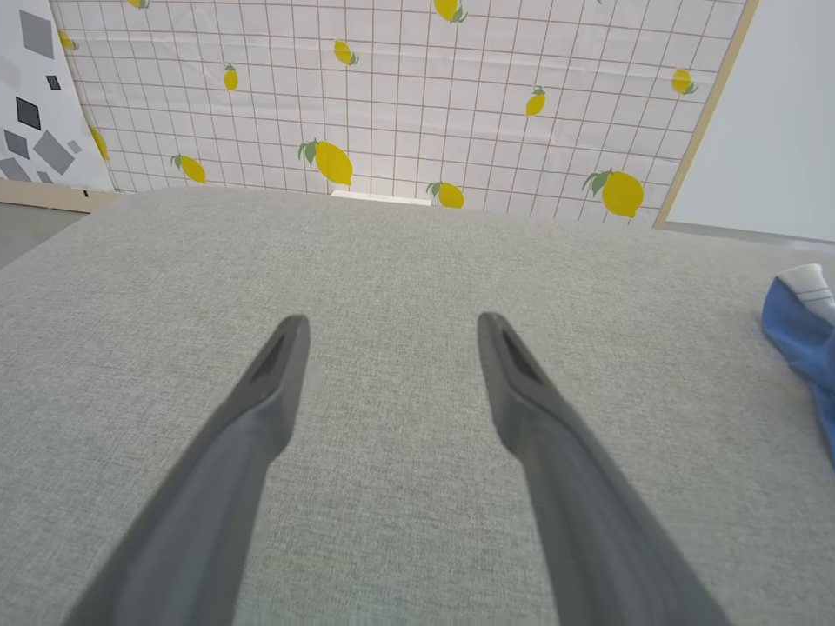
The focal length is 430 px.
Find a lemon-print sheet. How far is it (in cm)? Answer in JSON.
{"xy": [471, 105], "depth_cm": 79.2}
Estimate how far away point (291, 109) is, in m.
0.86
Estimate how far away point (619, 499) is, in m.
0.07
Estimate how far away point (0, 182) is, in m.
1.12
